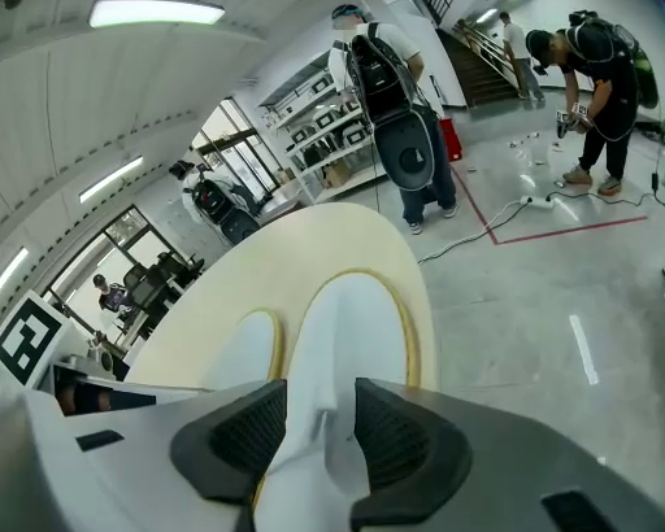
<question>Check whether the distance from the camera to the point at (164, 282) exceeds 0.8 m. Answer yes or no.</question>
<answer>Yes</answer>
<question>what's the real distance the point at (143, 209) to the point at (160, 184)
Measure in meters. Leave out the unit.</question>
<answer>0.76</answer>
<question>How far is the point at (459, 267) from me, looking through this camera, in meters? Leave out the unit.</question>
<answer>1.16</answer>
